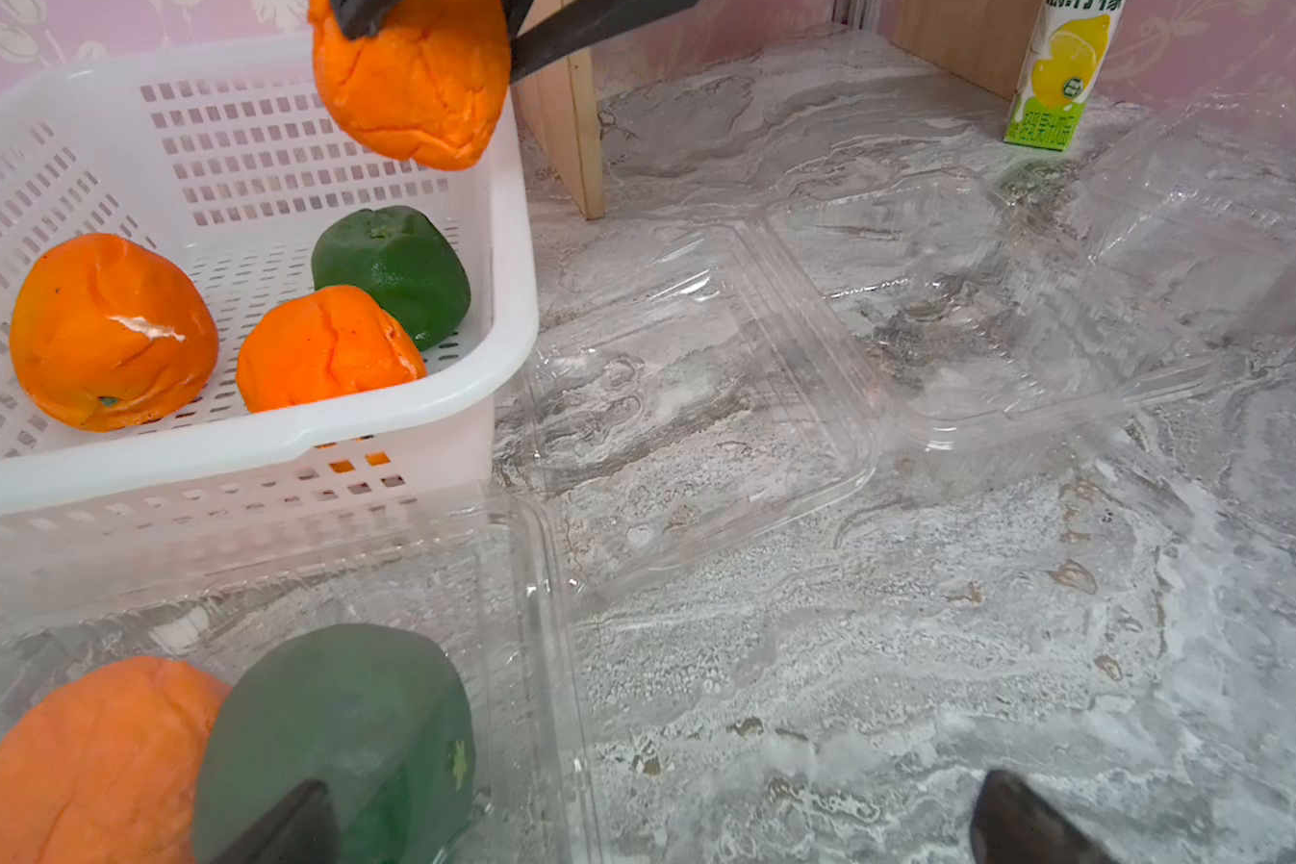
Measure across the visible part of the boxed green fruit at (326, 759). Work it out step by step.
Physical span: about 6.7 cm
Endpoints: (230, 694), (452, 845)
Span in pixels = sqrt((452 - 230)^2 + (845 - 694)^2) = 268 px
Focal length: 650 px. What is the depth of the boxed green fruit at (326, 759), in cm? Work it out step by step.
Depth = focal length * physical span / span in pixels = 650 * 6.7 / 268 = 16.2 cm
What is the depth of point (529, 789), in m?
0.204
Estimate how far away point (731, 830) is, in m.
0.194
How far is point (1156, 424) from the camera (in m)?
0.296
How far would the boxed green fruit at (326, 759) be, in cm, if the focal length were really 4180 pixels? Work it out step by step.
Depth = focal length * physical span / span in pixels = 4180 * 6.7 / 268 = 104.5 cm
